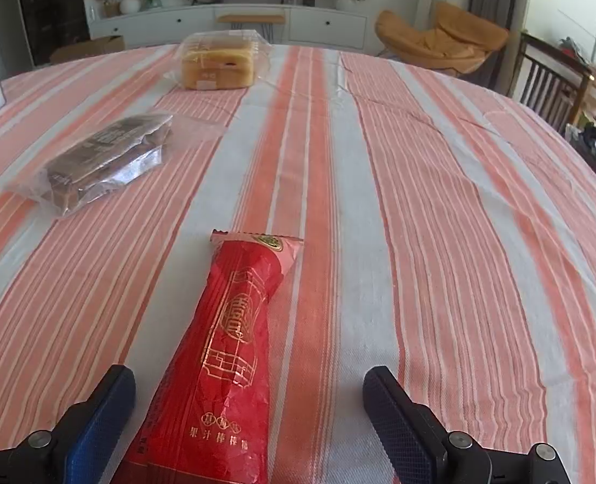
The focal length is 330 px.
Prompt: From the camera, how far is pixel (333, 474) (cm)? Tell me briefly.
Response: It's 9.3 cm away.

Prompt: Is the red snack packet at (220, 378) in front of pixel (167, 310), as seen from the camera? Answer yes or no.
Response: yes

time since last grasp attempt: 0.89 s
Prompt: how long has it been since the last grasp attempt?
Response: it's been 0.89 s since the last grasp attempt.

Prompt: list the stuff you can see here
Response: red packet, two clear-wrapped snacks, striped tablecloth, gripper fingers, tan chair, white cabinet

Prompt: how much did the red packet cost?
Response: i can't tell the price from a photo.

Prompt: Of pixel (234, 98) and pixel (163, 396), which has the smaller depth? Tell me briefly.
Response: Should be pixel (163, 396).

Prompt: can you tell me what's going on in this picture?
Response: a gripper is reaching over a striped tablecloth with a few wrapped snacks on it, with some furniture in the background.

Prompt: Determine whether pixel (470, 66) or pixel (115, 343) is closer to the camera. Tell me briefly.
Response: pixel (115, 343)

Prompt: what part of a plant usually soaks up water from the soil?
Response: the roots

